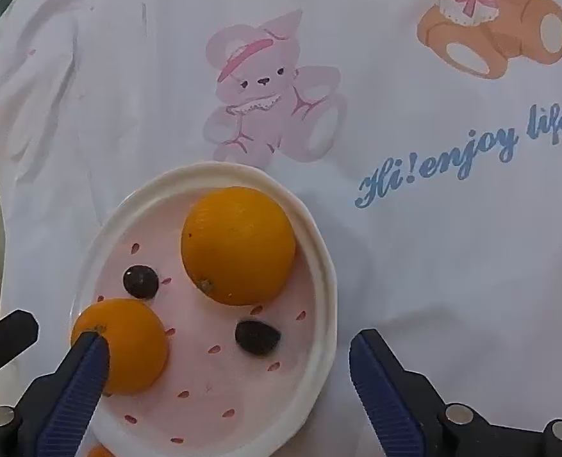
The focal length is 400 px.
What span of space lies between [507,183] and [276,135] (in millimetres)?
145

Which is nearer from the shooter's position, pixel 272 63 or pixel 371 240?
pixel 371 240

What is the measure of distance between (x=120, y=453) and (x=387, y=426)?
190 mm

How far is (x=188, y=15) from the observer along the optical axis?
1.100 feet

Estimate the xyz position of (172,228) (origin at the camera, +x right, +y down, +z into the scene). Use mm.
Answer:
(-75, 0, 267)

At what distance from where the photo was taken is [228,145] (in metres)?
0.270

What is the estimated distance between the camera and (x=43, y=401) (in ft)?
0.239

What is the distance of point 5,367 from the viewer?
28.6cm

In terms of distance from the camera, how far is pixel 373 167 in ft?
0.697

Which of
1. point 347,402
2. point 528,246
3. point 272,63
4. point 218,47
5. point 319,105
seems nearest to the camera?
point 528,246

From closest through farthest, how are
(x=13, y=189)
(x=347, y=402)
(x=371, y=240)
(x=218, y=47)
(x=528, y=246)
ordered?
(x=528, y=246) → (x=347, y=402) → (x=371, y=240) → (x=218, y=47) → (x=13, y=189)

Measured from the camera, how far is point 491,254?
16.5 cm

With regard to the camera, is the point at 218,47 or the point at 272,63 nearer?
the point at 272,63

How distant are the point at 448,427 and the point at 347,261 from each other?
0.448ft

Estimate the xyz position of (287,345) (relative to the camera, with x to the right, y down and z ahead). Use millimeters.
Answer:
(4, 64, 211)

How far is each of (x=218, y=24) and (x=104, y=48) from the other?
0.550 ft

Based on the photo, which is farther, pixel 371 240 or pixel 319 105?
pixel 319 105

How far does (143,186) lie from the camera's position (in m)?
0.266

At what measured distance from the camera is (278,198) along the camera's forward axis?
0.714ft

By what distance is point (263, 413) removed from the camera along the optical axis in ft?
0.646

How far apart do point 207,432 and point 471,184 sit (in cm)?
19.9

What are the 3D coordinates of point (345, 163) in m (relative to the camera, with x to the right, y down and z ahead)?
(0.037, -0.037, 0.223)

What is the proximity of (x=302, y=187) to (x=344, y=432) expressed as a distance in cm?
13.8
